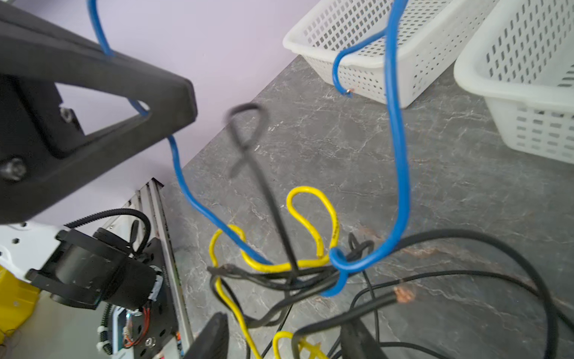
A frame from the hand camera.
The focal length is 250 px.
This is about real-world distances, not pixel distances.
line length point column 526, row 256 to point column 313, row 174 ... 24.1 cm
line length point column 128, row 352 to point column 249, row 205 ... 26.5 cm
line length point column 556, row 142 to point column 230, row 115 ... 55.1 cm
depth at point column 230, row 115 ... 61.0 cm
